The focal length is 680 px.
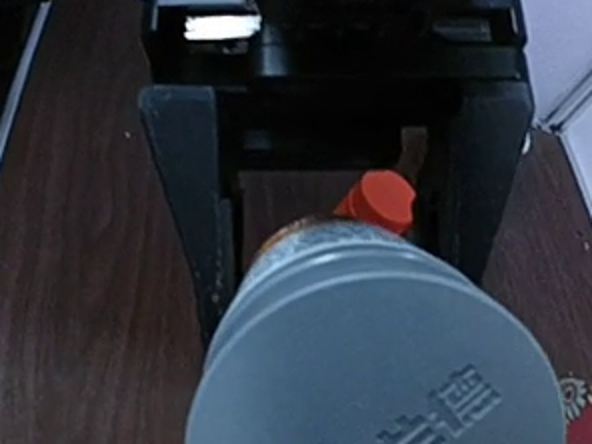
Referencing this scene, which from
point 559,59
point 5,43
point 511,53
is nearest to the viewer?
point 511,53

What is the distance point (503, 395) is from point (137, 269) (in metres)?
0.46

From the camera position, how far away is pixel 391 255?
0.09 meters

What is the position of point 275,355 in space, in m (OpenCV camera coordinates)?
(-0.003, 0.016, 0.081)

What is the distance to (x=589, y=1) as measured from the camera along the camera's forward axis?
2.651ft

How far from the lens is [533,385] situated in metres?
0.08

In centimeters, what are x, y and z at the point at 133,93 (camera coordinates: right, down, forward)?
(-15.3, -11.9, 61.6)

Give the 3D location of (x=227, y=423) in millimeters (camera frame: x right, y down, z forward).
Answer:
(-9, 25, 82)

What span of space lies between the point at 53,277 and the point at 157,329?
8.6 cm

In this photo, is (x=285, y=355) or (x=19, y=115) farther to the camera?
(x=19, y=115)

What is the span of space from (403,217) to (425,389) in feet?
1.44

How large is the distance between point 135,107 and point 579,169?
62.9cm

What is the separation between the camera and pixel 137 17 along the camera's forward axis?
68.0 cm

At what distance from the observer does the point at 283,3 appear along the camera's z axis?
101 mm

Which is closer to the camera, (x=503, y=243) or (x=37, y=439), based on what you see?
(x=37, y=439)

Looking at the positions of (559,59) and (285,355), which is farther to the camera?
(559,59)

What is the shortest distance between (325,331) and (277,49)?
0.308ft

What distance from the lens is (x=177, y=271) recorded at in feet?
1.74

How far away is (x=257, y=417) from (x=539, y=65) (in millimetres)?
925

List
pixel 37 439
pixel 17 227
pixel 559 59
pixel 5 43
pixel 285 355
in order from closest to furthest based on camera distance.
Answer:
pixel 285 355
pixel 37 439
pixel 17 227
pixel 5 43
pixel 559 59

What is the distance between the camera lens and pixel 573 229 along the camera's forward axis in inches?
31.88

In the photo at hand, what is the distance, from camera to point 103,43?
0.64 m

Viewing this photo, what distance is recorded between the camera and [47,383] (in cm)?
43.3
